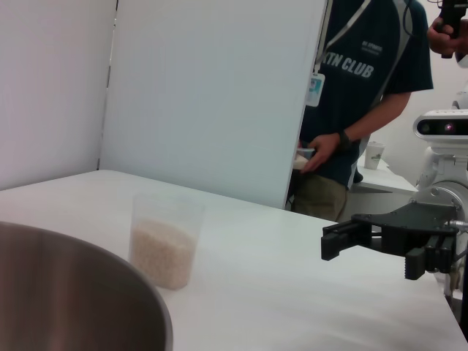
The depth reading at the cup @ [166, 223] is thirty-nine centimetres.
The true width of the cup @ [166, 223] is six centimetres.
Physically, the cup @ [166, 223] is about nine centimetres in length.
